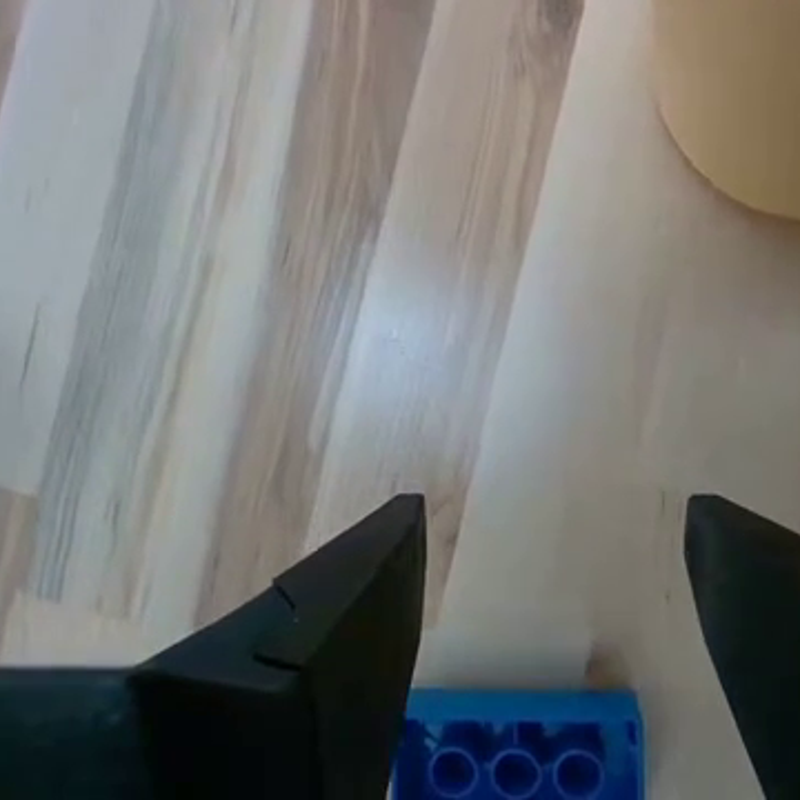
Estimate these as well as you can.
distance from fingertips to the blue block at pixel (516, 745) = 0.104 meters
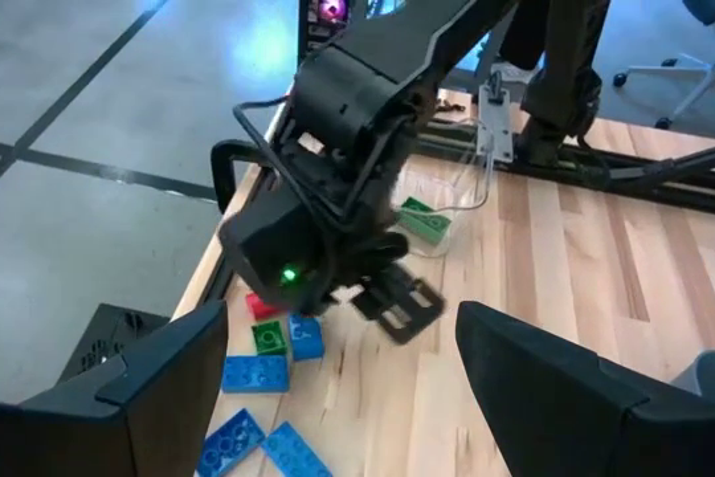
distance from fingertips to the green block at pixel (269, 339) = 0.350 meters
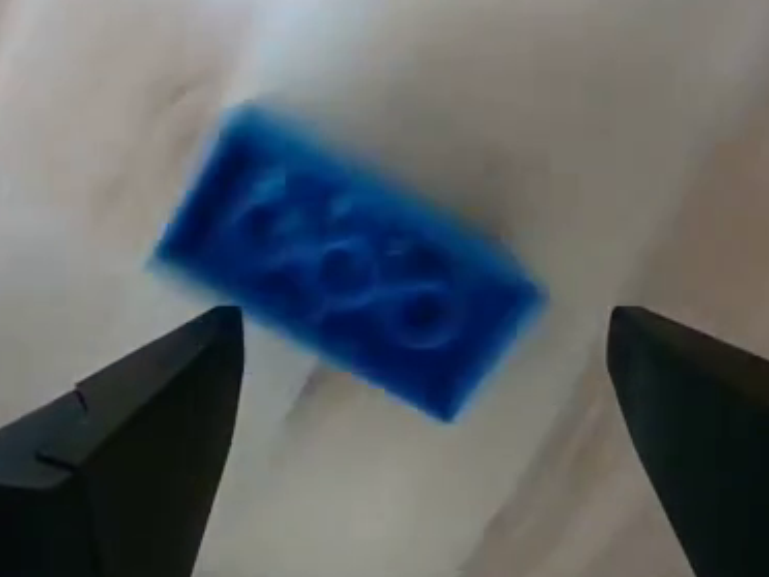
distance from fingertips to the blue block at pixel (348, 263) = 0.021 meters
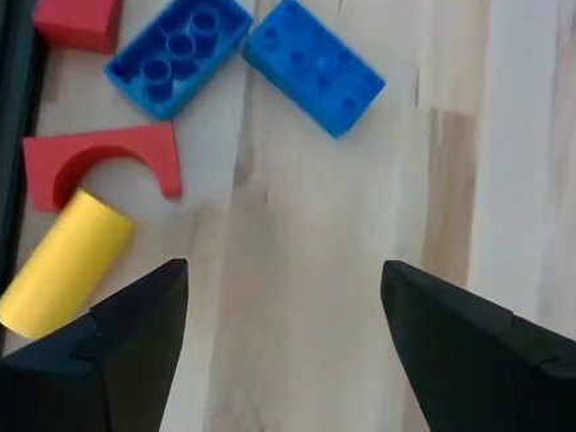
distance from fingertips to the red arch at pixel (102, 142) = 0.101 meters
